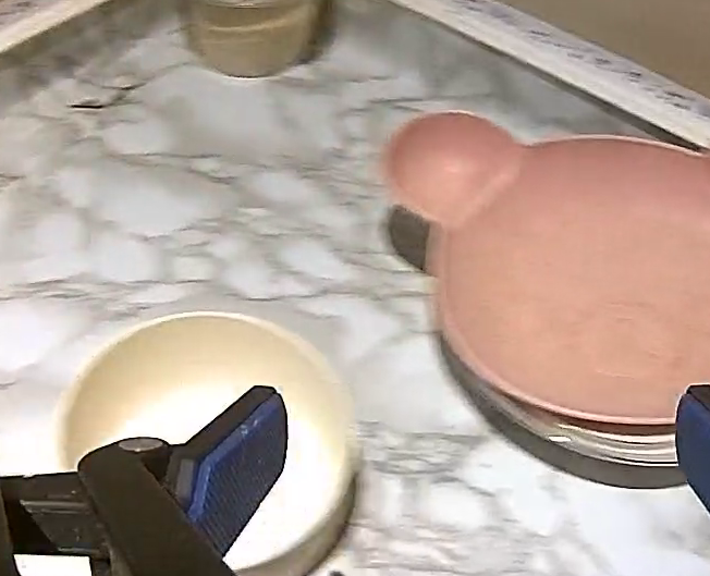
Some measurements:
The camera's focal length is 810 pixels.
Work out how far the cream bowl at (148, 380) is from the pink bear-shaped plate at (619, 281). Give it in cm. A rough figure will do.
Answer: About 23 cm apart.
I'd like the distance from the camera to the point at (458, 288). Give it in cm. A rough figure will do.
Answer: 38 cm from the camera.
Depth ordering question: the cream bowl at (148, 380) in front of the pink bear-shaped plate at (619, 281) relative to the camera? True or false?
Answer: true
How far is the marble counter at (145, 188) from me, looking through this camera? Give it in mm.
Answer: About 469 mm from the camera.
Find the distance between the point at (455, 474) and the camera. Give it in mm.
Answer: It's 355 mm away.
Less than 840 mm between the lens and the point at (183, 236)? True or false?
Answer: true
